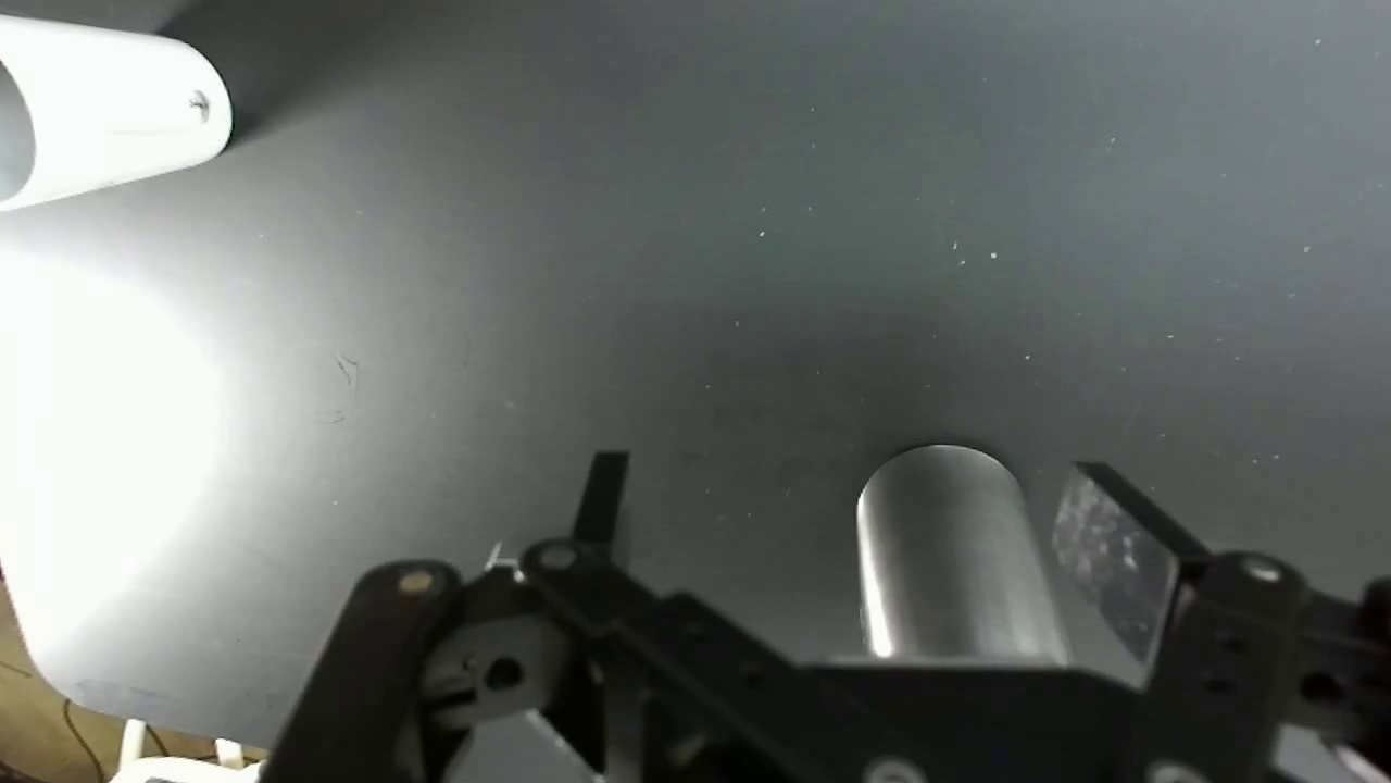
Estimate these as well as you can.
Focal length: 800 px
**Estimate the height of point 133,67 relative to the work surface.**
6.6 cm

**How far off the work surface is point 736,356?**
0.0 cm

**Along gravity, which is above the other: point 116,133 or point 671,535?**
Point 116,133

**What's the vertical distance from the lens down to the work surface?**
42.8 cm

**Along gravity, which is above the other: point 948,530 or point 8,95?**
Point 8,95

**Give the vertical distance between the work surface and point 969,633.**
16.4 cm

